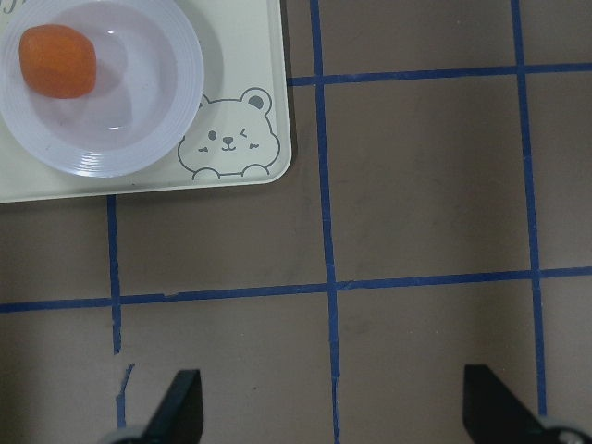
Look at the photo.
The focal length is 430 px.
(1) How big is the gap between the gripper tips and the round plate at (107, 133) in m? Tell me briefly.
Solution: About 0.426 meters straight-line.
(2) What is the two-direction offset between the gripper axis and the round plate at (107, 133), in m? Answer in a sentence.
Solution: The gripper should go 0.227 meters to the left and 0.121 meters up.
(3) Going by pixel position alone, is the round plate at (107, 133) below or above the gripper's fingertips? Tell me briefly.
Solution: The round plate at (107, 133) appears above the gripper's fingertips in the image.
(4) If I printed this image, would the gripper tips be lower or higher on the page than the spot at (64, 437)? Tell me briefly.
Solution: In the image, the gripper tips appear higher than the spot at (64, 437).
